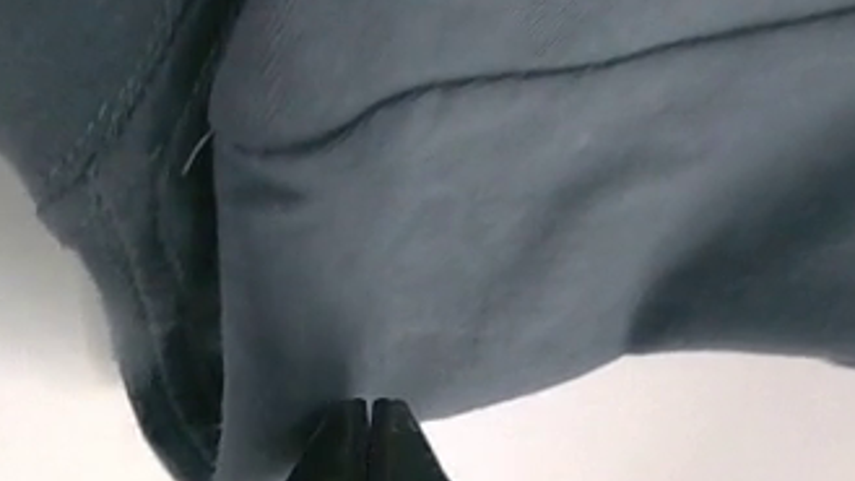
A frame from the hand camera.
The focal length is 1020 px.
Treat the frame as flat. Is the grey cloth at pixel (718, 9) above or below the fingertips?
Above
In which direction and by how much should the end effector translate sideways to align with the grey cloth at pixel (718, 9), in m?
0.047 meters to the right
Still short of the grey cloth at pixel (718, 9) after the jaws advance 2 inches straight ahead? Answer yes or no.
No
